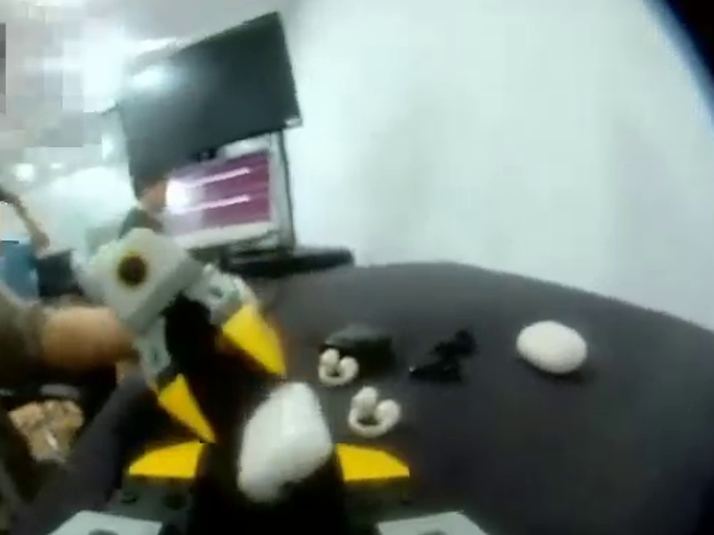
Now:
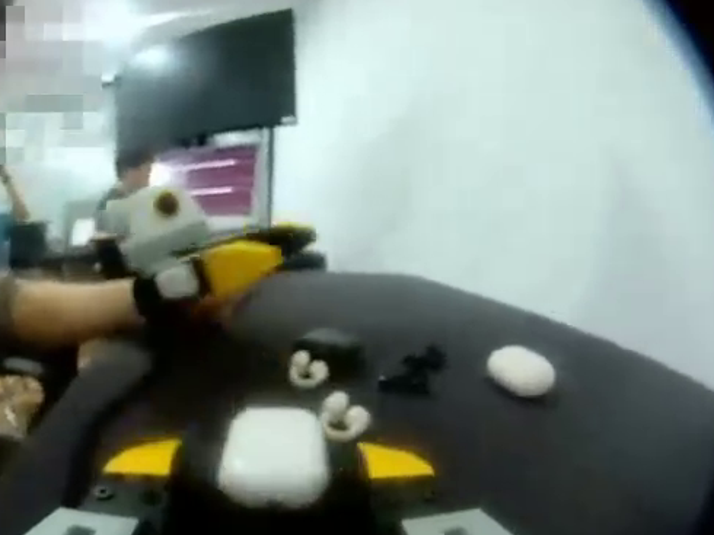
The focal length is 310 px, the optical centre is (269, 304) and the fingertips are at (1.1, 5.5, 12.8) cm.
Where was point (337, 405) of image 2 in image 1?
[367, 401]
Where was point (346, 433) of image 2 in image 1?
[376, 428]
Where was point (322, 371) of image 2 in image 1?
[352, 367]
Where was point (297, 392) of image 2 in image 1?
[326, 391]
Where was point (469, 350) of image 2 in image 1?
[500, 331]
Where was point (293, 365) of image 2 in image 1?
[322, 364]
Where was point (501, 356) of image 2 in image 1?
[531, 334]
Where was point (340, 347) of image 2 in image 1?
[369, 342]
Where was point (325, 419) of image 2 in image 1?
[354, 415]
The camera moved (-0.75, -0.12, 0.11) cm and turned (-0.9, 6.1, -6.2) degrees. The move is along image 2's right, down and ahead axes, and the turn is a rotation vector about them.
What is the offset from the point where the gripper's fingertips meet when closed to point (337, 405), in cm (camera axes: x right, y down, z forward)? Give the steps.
Match in image 1: (367, 401)
Lens distortion: too large to triangulate
Estimated depth ~ 15.8 cm
Right of the camera ~ 3.7 cm
Down from the camera ~ 5.5 cm
Offset = (right, down, depth) - fingertips = (3.7, 5.5, 15.8) - (1.1, 5.5, 12.8) = (2.6, 0.0, 3.0) cm
If I closed now, would that point be between the fingertips? no
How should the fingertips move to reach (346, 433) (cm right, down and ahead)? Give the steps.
Match in image 1: (376, 428)
Lens distortion: too large to triangulate
Estimated depth ~ 14.6 cm
Right of the camera ~ 3.9 cm
Down from the camera ~ 6.6 cm
Offset = (right, down, depth) - fingertips = (3.9, 6.6, 14.6) - (1.1, 5.5, 12.8) = (2.8, 1.1, 1.8) cm
If I closed now, would that point be between the fingertips? no
